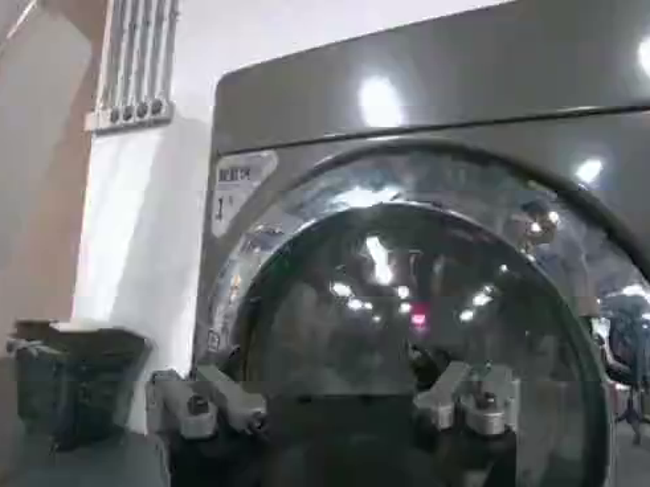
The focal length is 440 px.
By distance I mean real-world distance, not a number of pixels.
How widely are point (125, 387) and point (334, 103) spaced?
1650 millimetres

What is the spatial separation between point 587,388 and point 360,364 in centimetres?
26.1

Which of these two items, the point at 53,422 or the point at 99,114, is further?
the point at 99,114

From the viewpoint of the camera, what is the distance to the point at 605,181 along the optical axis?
0.448 m

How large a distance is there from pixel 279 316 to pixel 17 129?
4.553 feet

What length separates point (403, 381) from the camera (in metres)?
0.556

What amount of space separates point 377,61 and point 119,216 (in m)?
1.847

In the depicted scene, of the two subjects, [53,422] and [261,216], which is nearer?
[261,216]

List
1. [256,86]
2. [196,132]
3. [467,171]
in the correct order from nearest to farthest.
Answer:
[467,171]
[256,86]
[196,132]

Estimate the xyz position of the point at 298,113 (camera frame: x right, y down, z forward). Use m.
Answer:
(-0.039, -0.186, 0.631)

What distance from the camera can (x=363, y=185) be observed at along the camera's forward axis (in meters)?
0.540

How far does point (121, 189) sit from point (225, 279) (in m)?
1.747

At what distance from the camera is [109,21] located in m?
2.192

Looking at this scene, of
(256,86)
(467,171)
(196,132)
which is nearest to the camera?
(467,171)

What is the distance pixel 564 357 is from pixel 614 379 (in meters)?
0.046

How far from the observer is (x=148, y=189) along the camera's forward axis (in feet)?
6.702

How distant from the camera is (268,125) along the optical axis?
65.6 centimetres

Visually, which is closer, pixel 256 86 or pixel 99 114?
pixel 256 86

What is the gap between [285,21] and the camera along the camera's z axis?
178.3 centimetres

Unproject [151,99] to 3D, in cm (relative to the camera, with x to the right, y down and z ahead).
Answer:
(-81.7, -67.4, 203.6)

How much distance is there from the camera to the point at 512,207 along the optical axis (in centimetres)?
46.5

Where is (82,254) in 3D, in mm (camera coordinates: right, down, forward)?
(-1218, 56, 2145)

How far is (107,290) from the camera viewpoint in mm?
2058
